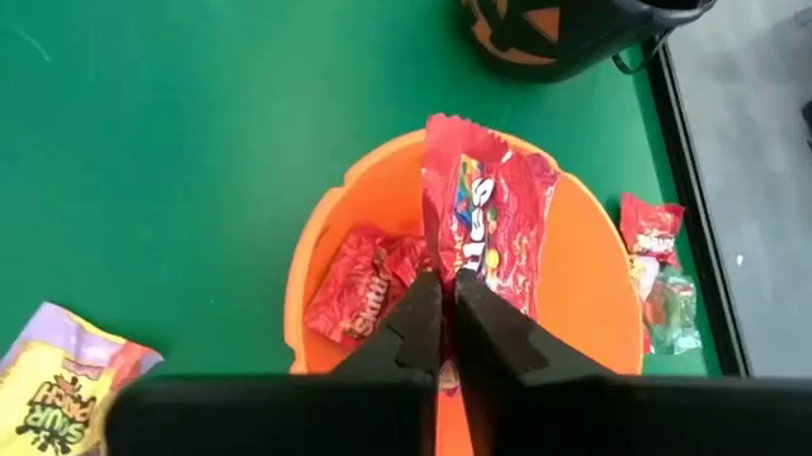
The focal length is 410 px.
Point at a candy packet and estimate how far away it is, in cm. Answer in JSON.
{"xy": [371, 274], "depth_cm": 28.6}
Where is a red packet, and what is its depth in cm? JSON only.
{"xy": [650, 222], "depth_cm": 39.6}
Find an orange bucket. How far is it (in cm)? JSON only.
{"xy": [588, 297], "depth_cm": 23.2}
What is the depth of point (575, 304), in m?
0.239
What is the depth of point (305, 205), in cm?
29.3
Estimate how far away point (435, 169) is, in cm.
10.8
